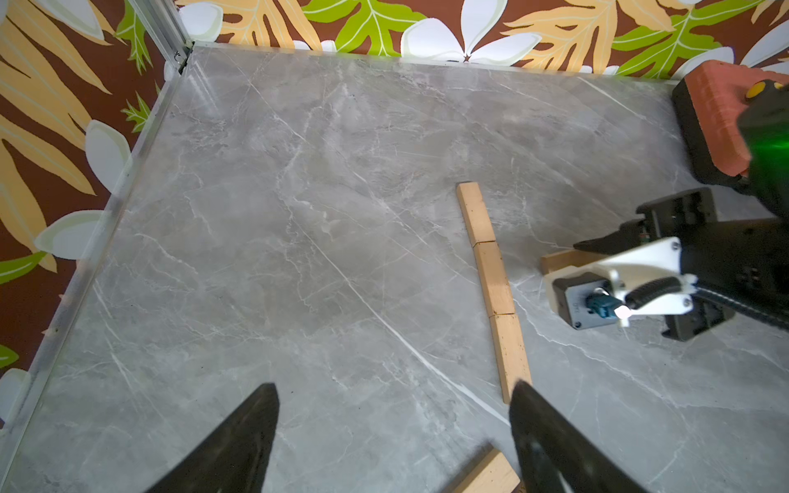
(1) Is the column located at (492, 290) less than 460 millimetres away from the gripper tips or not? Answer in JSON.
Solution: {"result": true}
